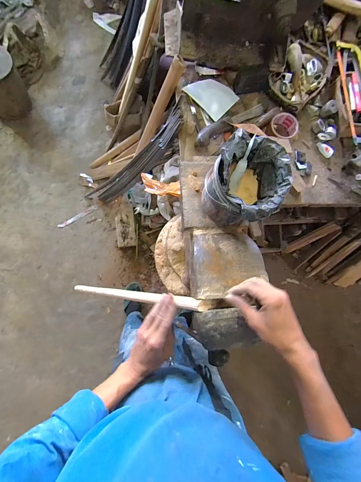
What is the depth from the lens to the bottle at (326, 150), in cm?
74.9
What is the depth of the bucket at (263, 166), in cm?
42.9
